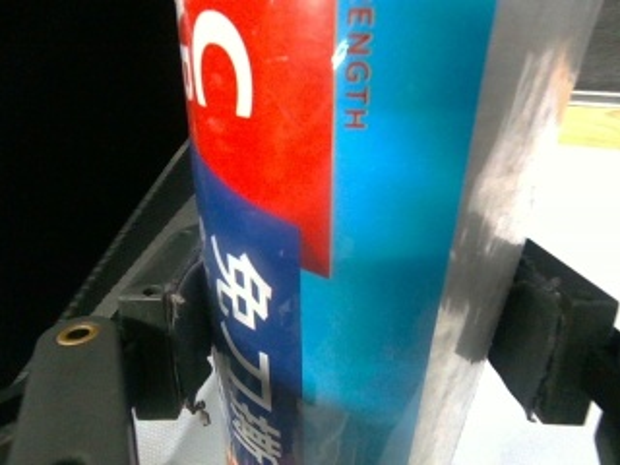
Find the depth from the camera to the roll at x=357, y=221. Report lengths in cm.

5.2

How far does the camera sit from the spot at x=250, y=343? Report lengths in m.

0.066

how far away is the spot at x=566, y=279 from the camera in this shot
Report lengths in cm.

7.3

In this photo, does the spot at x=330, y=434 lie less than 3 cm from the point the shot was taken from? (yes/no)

no

